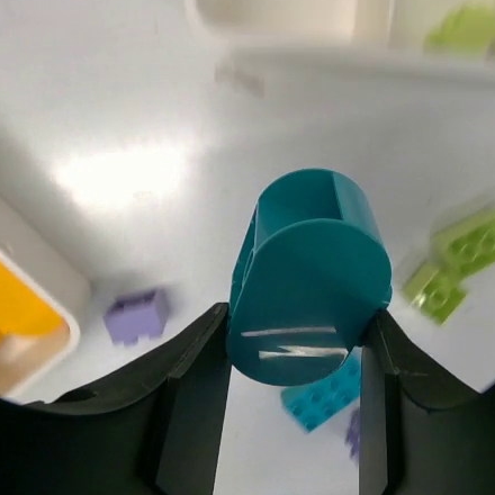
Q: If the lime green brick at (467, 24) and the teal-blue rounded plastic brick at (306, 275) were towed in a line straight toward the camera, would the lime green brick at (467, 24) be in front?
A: No
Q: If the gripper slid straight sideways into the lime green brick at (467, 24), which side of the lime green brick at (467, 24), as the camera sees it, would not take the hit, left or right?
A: Right
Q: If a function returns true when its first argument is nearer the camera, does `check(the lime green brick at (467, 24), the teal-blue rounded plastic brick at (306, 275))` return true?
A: No
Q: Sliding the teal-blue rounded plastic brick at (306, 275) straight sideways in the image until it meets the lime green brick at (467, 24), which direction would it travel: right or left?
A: Right
